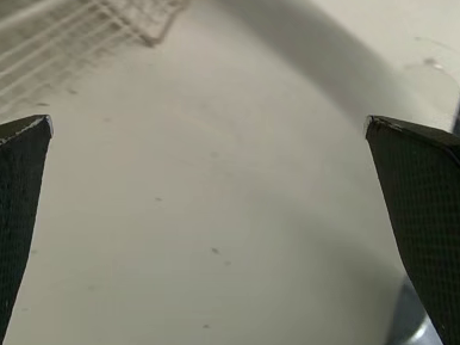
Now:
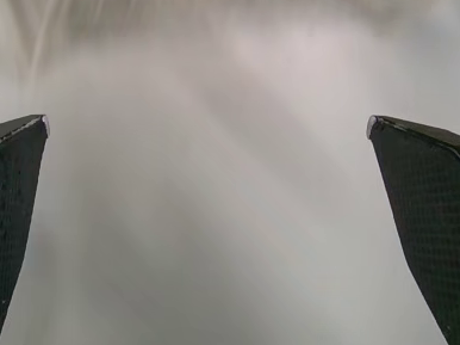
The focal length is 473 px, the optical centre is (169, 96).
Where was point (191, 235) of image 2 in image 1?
out of view
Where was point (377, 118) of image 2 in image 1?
on the gripper
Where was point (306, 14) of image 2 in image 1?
hidden
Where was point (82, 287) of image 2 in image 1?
out of view
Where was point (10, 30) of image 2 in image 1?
out of view
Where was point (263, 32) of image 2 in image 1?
out of view
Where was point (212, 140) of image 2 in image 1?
out of view
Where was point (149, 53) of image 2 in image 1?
out of view
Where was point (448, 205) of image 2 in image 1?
on the gripper
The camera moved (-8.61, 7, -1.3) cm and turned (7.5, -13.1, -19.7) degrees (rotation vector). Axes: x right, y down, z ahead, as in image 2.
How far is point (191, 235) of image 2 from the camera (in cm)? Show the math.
Match in image 1: out of view, so can't triangulate
Depth by eye: about 15.2 cm
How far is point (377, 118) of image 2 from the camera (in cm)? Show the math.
Match in image 1: it moves with the camera, so can't triangulate
Depth by eye: about 10.2 cm
